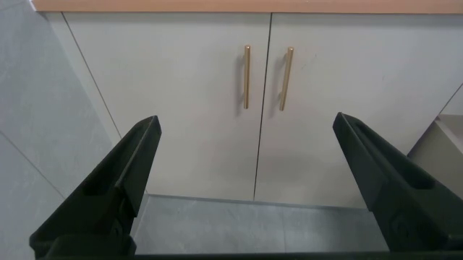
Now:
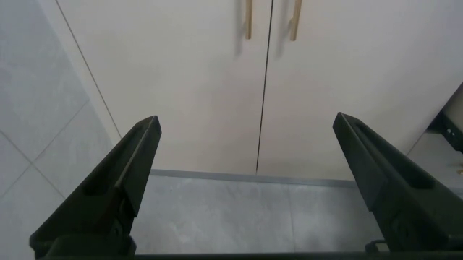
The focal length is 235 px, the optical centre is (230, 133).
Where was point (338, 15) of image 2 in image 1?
[318, 90]
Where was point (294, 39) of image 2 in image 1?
[282, 109]
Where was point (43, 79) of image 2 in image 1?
[77, 135]
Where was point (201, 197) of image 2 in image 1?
[205, 218]
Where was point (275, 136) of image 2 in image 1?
[269, 172]
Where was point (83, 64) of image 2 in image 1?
[107, 117]
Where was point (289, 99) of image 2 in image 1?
[280, 146]
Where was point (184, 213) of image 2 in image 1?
[190, 233]
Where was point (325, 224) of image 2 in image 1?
[313, 244]
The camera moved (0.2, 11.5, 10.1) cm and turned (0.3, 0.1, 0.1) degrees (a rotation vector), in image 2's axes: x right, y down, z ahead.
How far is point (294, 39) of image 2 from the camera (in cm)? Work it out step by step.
In image 1: (282, 109)
Lens distortion: small
Corrected for the turn = (282, 109) rotated by (-0.3, -0.1, -0.1) degrees = (282, 110)
Parallax in y = 110 - 39 = 71 px
Pixels from centre = 110 - 133 = -23 px
Depth = (focal length × move down - pixels from centre × move ahead) / parallax = (235 × 11.5 - (-23) × 10.1) / 71 = (2702.5 - (-232.3)) / 71 = 2934.8 / 71 = 41.3 cm
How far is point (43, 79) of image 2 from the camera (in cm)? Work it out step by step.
In image 1: (77, 135)
Lens distortion: small
Corrected for the turn = (77, 135) rotated by (-0.3, -0.1, -0.1) degrees = (76, 137)
Parallax in y = 137 - 79 = 58 px
Pixels from centre = 137 - 133 = 4 px
Depth = (focal length × move down - pixels from centre × move ahead) / parallax = (235 × 11.5 - 4 × 10.1) / 58 = (2702.5 - 40.4) / 58 = 2662.1 / 58 = 45.9 cm
